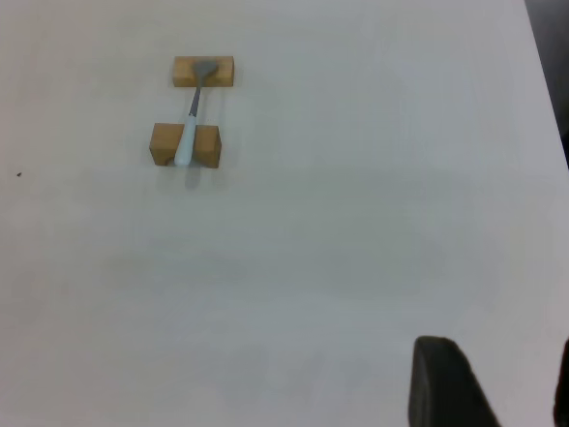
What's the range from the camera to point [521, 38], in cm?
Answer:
63.9cm
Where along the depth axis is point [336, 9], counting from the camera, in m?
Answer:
0.669m
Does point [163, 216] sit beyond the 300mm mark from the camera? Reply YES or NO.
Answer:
YES
